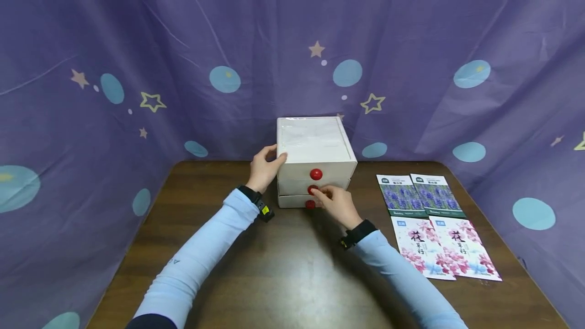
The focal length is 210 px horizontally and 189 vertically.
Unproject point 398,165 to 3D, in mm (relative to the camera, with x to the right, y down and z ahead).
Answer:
(408, 4, 790)

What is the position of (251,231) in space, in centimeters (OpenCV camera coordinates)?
(-10.1, 20.5, 58.9)

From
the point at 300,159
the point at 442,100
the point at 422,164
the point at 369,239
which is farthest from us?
the point at 422,164

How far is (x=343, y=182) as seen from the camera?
0.56 meters

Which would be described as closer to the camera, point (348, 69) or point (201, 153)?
point (348, 69)

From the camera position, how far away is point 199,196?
0.67m

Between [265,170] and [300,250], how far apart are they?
26.8 cm

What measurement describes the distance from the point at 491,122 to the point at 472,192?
26.6 cm

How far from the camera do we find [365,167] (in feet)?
2.56

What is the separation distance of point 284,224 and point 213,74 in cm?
47.0

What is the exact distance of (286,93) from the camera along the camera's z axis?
1.855ft

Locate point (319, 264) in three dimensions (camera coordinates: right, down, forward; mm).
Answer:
(79, 277, 534)

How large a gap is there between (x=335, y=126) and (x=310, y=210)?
10.92 inches

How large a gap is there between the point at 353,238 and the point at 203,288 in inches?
14.49

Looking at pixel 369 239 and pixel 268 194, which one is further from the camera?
pixel 268 194

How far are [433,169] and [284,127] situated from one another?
572mm

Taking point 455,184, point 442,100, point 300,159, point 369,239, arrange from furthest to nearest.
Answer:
1. point 455,184
2. point 442,100
3. point 300,159
4. point 369,239

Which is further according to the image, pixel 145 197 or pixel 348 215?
pixel 145 197

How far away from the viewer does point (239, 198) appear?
16.06 inches

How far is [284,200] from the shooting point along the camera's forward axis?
0.61 meters

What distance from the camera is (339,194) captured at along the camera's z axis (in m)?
0.49

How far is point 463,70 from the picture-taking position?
1.753 feet

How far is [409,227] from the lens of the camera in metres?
0.60
